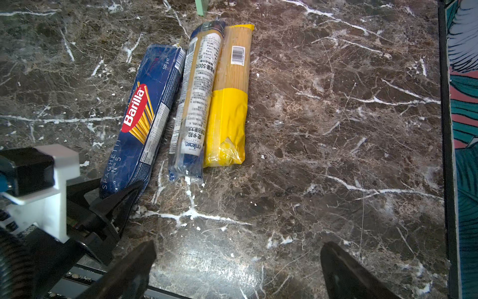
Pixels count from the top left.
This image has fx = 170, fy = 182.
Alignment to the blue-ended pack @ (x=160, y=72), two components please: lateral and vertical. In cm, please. left: 13.0 centimeters, up: 7.6 centimeters
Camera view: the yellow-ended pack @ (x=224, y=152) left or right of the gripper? left
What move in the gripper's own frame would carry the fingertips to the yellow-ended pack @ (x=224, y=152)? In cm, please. left: 1.6 centimeters, down: 3.0 centimeters, forward: 18.0 centimeters
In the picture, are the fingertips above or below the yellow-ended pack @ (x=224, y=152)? below
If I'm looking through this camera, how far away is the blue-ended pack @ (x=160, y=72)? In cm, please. 29.3 centimeters
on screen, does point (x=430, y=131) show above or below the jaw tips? above
